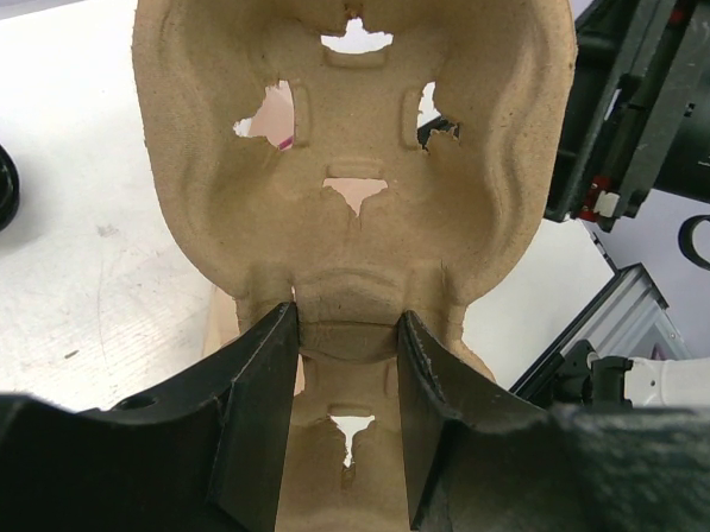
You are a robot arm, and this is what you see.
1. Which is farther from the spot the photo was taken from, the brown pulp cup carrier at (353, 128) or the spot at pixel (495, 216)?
The brown pulp cup carrier at (353, 128).
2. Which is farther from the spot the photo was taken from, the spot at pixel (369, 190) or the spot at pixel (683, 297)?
The spot at pixel (683, 297).
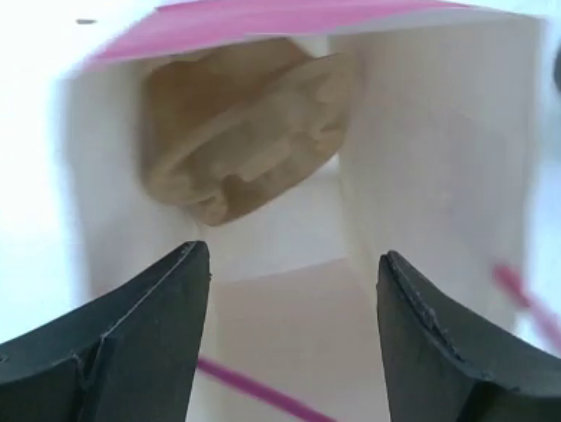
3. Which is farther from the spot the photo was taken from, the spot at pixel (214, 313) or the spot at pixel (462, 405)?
The spot at pixel (214, 313).
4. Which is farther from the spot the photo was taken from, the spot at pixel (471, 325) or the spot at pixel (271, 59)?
The spot at pixel (271, 59).
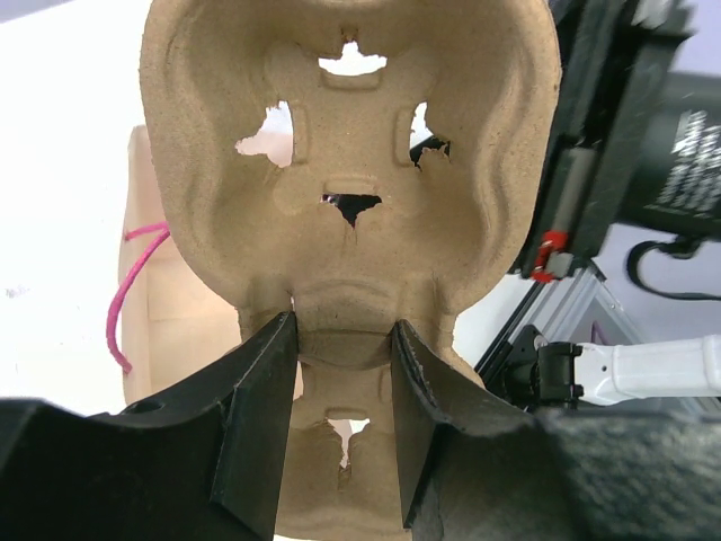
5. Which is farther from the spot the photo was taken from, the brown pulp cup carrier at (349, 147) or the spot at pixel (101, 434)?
The brown pulp cup carrier at (349, 147).
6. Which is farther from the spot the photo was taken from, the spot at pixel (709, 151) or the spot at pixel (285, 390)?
The spot at pixel (709, 151).
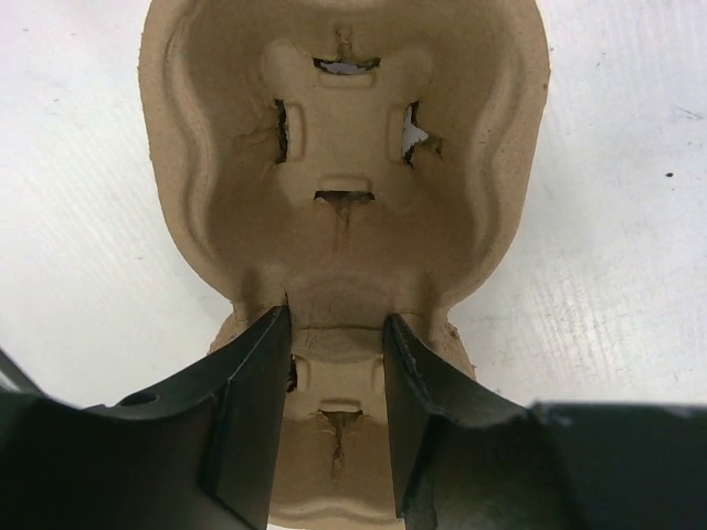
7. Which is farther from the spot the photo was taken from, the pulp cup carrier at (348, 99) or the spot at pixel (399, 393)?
The pulp cup carrier at (348, 99).
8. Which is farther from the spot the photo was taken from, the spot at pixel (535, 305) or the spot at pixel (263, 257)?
The spot at pixel (535, 305).
